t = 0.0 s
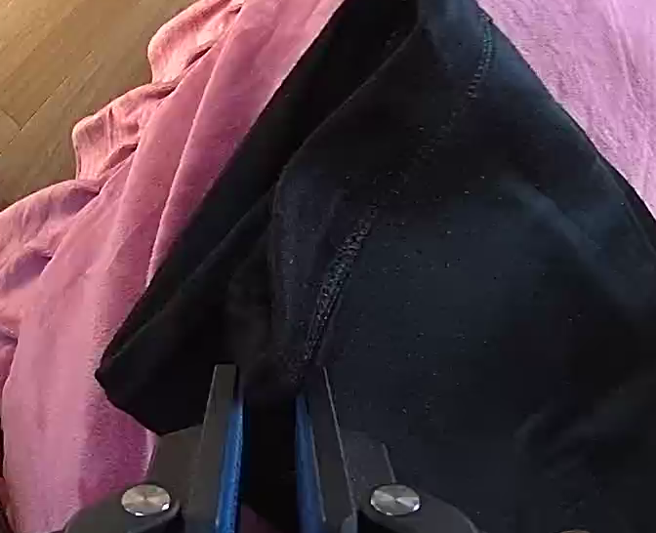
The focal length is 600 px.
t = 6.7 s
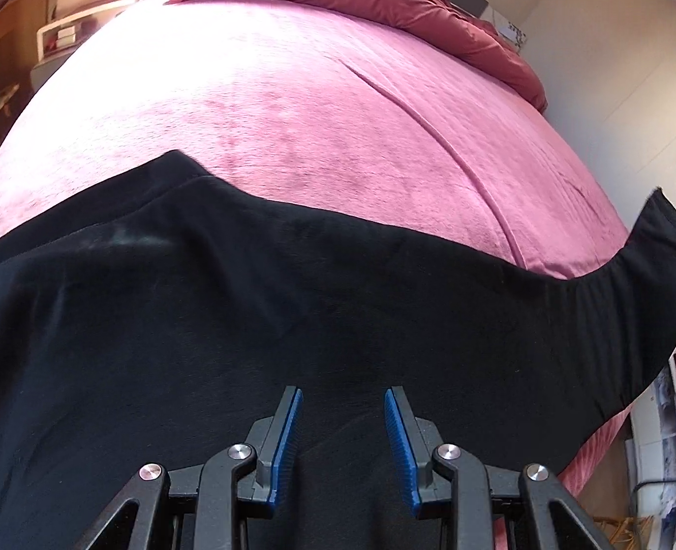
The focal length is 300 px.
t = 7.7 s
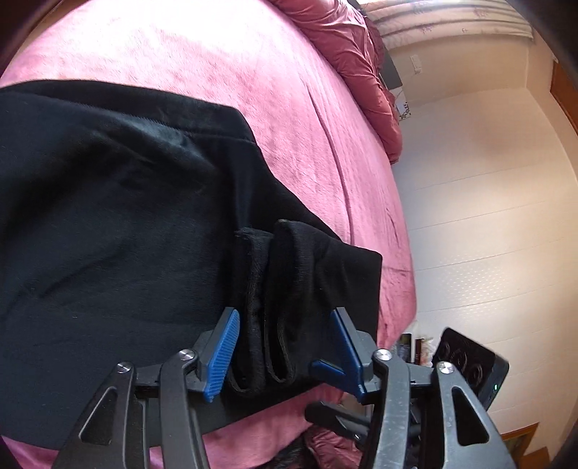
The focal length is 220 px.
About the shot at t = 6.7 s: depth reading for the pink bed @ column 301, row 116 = 0.250 m
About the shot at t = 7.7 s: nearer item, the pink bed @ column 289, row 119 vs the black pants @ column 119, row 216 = The black pants
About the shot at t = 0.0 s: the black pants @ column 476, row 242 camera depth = 0.194 m
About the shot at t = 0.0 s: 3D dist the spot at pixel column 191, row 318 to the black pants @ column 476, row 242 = 0.099 m
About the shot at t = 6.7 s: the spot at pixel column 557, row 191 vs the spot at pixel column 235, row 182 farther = The spot at pixel column 557, row 191
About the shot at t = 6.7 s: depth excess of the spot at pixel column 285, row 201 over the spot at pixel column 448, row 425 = 0.040 m
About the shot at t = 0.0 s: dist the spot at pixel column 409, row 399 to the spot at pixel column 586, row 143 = 0.151 m
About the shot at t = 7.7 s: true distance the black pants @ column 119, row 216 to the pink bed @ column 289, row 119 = 0.274 m
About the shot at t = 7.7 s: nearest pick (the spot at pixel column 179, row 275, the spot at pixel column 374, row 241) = The spot at pixel column 179, row 275
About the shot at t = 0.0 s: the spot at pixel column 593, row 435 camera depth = 0.243 m
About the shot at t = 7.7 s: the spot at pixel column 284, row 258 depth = 0.164 m
